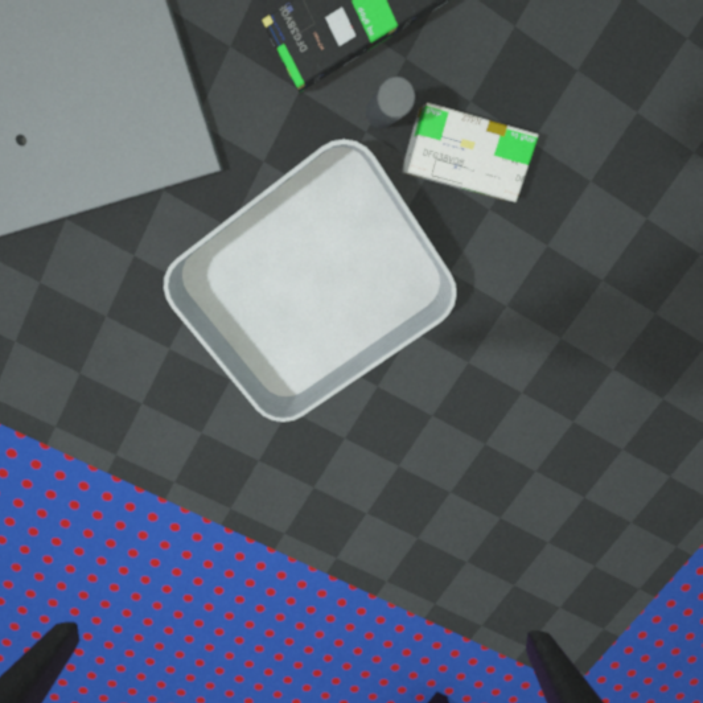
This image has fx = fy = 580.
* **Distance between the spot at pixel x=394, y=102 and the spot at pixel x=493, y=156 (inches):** 2.9 inches
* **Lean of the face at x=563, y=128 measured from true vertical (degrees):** 90°
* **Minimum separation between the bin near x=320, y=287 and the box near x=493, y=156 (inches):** 0.4 inches
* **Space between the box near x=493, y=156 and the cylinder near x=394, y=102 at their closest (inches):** 0.4 inches
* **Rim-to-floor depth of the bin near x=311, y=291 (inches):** 1.4 inches
